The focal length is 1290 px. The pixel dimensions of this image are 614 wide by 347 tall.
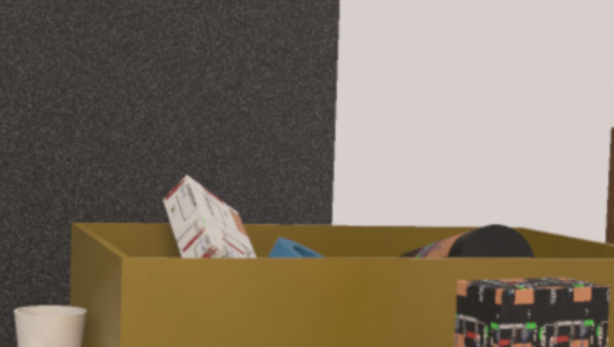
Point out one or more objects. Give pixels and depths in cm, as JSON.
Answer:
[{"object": "box", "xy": [204, 223], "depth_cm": 139.7}]

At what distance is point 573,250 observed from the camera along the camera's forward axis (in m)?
1.584

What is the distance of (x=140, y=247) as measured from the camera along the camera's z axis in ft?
5.190

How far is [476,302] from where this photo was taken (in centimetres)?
102.5

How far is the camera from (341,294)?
1245 millimetres

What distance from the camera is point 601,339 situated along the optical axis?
104.3 centimetres

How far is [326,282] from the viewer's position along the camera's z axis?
4.068 feet

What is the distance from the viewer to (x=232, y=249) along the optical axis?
4.586ft
